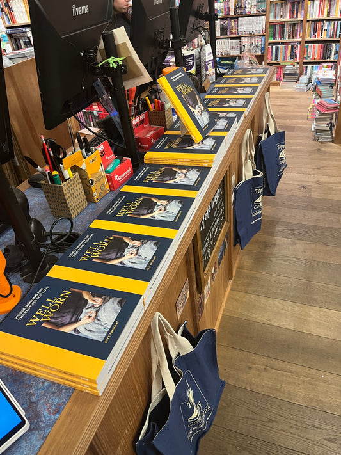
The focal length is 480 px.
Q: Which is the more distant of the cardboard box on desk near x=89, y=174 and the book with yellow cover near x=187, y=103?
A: book with yellow cover
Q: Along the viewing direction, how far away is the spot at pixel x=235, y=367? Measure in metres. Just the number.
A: 1.811
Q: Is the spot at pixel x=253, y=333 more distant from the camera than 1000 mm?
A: yes
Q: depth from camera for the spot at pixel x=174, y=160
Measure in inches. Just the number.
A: 56.3
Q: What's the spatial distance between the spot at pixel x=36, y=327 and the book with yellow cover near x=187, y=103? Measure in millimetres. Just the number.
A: 867
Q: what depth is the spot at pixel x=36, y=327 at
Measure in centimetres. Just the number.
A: 94.4
